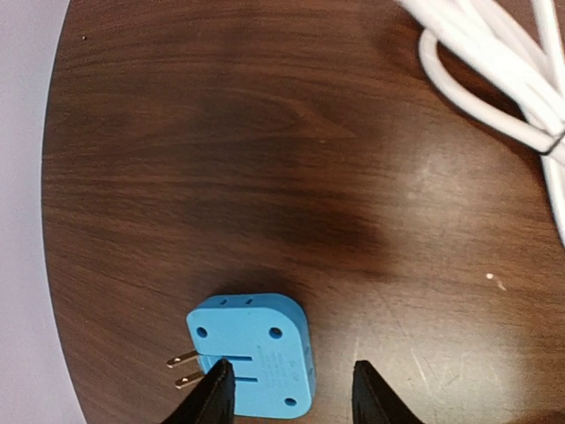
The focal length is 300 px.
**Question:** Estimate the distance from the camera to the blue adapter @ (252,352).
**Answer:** It's about 12.2 cm away.

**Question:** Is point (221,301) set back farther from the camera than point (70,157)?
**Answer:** no

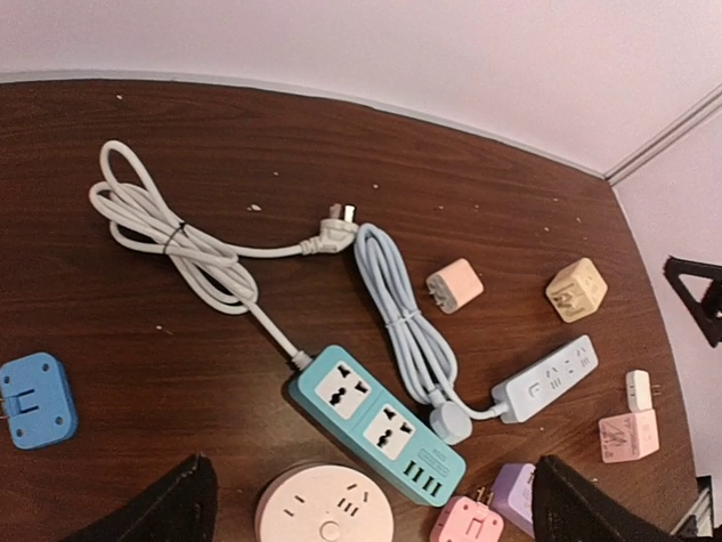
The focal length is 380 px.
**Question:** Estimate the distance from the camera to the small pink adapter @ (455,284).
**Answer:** It's about 36.9 cm away.

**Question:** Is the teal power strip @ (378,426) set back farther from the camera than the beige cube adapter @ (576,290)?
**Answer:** no

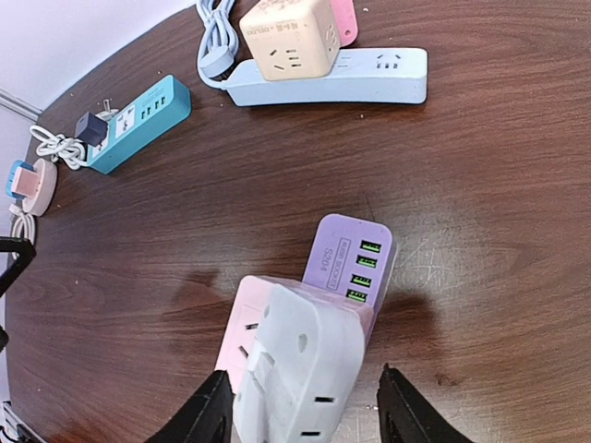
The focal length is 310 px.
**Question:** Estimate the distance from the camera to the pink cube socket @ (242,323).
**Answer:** It's about 14.0 cm away.

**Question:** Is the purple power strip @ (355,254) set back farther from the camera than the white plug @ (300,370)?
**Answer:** yes

